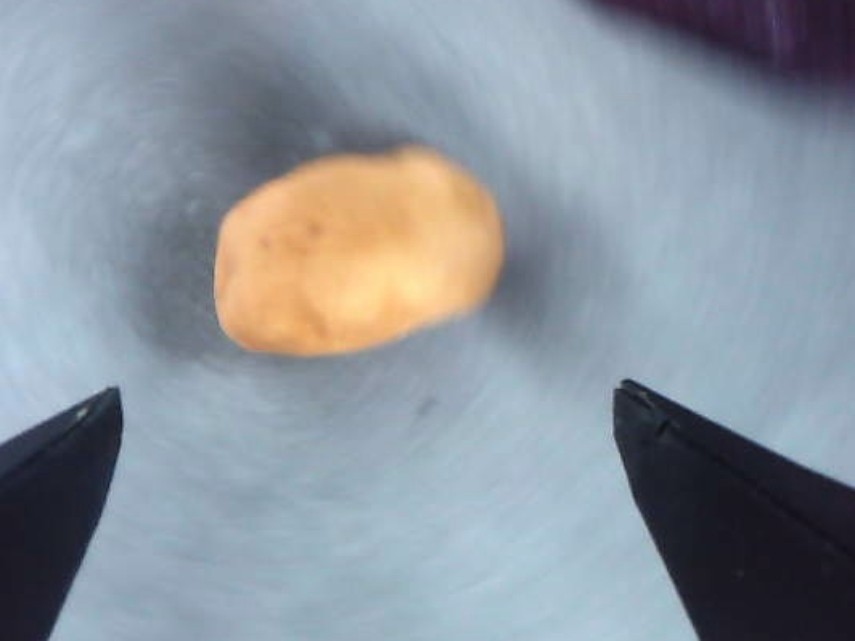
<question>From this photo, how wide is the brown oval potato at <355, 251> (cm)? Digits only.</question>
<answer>6.0</answer>
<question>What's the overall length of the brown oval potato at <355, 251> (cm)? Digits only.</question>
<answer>9.3</answer>
